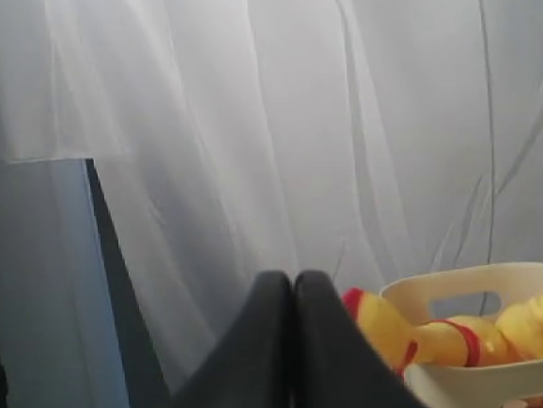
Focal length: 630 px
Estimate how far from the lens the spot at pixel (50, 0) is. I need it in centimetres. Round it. Approximately 87 cm.
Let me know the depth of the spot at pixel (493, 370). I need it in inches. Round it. Approximately 17 in.
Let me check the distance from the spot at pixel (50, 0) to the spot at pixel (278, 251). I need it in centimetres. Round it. Approximately 47 cm.
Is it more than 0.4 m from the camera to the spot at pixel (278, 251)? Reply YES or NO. YES.
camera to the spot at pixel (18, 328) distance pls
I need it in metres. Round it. Approximately 1.09 m.
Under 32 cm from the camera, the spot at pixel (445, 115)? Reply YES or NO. NO.
